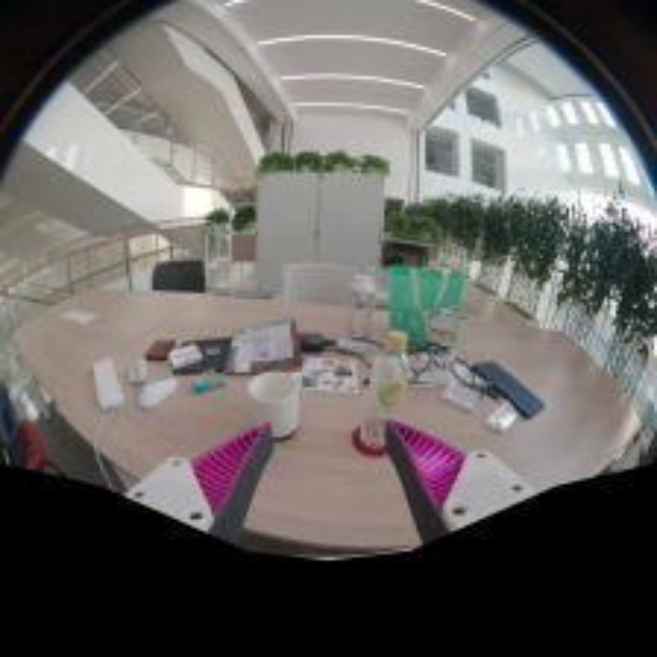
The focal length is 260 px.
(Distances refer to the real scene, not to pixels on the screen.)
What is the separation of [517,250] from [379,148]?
18.823 ft

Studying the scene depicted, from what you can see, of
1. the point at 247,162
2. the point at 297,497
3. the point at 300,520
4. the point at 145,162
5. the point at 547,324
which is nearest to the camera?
the point at 300,520

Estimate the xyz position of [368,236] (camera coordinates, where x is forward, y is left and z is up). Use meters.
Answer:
(2.976, -0.480, 1.109)

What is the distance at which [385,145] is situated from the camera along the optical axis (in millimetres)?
6119

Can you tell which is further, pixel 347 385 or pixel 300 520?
pixel 347 385

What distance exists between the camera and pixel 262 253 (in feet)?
10.179

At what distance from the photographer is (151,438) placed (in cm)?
38.3

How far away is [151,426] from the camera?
413 mm

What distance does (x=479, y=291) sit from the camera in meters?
3.412

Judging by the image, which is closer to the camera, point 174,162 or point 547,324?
point 547,324

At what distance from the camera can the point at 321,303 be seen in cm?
128.2

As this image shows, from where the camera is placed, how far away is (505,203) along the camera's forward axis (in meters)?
2.615

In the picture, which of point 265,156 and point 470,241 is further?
point 470,241

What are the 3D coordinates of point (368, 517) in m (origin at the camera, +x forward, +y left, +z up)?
(0.301, -0.059, -0.285)

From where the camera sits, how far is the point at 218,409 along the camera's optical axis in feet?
1.650

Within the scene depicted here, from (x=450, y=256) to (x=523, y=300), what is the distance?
2385 mm

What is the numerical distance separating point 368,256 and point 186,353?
2.749 meters

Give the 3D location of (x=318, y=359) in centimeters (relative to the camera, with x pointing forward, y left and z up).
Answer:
(73.1, 3.0, -9.2)

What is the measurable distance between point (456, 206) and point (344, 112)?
499.7 cm

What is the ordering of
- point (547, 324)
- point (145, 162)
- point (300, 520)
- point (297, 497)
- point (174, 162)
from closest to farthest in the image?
point (300, 520), point (297, 497), point (547, 324), point (145, 162), point (174, 162)

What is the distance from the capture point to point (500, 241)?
9.646ft

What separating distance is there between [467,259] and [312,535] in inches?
189.40

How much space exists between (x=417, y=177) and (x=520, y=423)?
301.97 inches
